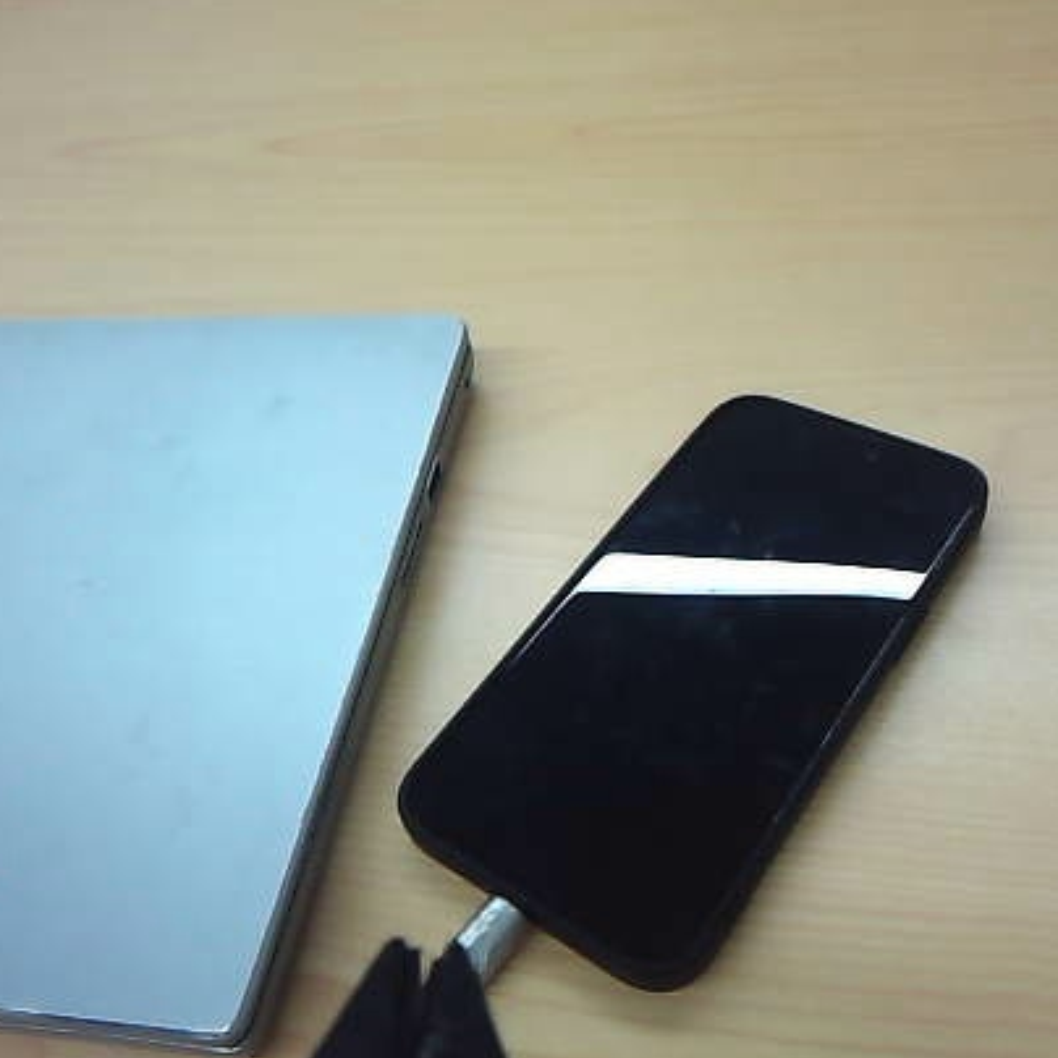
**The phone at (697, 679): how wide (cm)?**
approximately 8.1 centimetres

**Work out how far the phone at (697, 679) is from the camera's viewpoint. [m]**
approximately 0.281 metres

